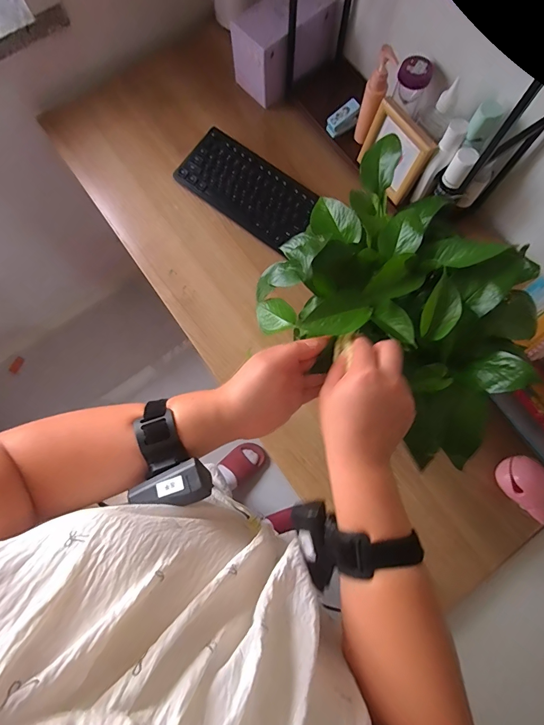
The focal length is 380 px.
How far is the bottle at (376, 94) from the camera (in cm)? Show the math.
Opposite edges: (391, 47), (356, 143)
Actual size ≈ 17.9 cm
Size in the image = √((391 - 356)² + (143 - 47)²) = 102 px
Depth = focal length × actual size / size in the image = 380 × 17.9 / 102 = 66.7 cm
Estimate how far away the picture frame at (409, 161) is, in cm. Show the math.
Opposite edges: (385, 97), (397, 205)
Actual size ≈ 18.7 cm
Size in the image = √((397 - 385)² + (205 - 97)²) = 109 px
Depth = focal length × actual size / size in the image = 380 × 18.7 / 109 = 65.2 cm
